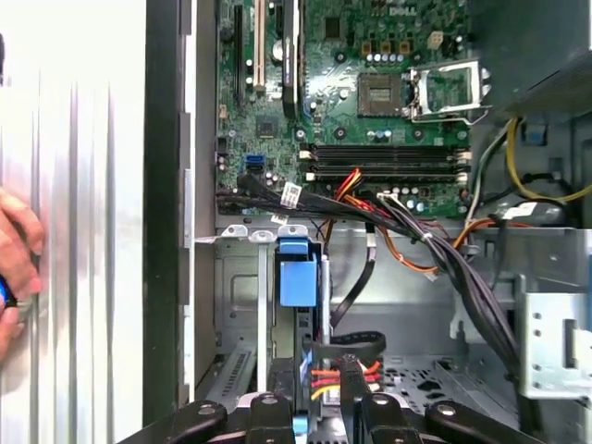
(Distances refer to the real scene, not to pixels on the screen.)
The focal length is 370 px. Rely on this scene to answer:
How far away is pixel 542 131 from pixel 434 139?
0.113 m

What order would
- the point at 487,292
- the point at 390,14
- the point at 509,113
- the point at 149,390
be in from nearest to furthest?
the point at 149,390
the point at 487,292
the point at 509,113
the point at 390,14

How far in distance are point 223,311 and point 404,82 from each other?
28.6cm

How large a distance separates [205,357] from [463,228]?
0.270 meters

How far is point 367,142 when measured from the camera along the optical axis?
356 millimetres

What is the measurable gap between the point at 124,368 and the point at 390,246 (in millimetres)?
294

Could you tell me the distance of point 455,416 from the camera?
10.2 cm

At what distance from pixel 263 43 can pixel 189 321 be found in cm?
26.6

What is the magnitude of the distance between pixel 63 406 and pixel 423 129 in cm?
45.9

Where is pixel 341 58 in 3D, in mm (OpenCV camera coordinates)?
(46, -162, 355)

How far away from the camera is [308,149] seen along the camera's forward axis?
342 mm

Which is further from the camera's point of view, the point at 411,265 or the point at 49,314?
the point at 49,314

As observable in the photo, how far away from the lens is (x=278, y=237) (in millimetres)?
215

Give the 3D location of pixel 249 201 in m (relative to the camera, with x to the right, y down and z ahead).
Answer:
(-0.038, -0.021, 0.309)

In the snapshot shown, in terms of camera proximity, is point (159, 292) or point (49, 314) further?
point (49, 314)

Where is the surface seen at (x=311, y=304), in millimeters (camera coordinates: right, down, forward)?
(10, 46, 215)

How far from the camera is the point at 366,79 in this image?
0.354 meters

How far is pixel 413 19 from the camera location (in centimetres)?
35.4

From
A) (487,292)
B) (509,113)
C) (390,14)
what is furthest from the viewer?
(390,14)

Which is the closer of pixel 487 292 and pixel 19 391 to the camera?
pixel 487 292

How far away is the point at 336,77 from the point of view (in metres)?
0.356

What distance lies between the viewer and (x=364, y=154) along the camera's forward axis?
1.143ft

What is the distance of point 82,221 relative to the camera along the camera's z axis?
0.375 metres
